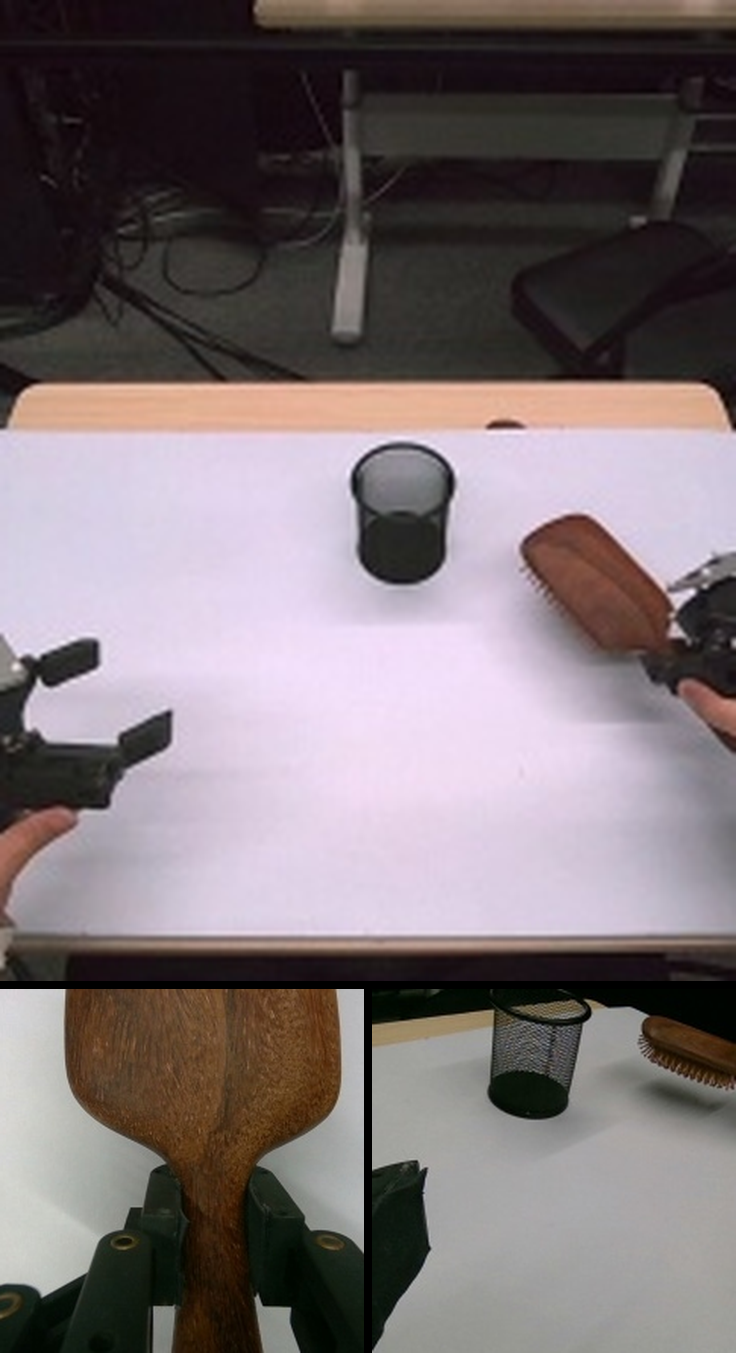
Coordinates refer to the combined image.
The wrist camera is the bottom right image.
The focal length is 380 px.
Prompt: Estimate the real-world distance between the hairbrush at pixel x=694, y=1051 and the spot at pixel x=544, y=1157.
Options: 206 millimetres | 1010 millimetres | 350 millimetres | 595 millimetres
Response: 206 millimetres

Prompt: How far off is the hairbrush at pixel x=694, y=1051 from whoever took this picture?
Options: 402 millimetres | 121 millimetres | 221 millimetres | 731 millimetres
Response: 402 millimetres

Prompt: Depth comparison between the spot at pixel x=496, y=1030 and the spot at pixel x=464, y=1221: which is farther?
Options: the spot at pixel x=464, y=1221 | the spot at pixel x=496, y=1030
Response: the spot at pixel x=496, y=1030

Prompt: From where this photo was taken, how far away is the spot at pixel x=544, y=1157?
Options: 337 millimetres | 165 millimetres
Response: 337 millimetres

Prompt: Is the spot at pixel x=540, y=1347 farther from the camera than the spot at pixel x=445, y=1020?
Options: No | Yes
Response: No

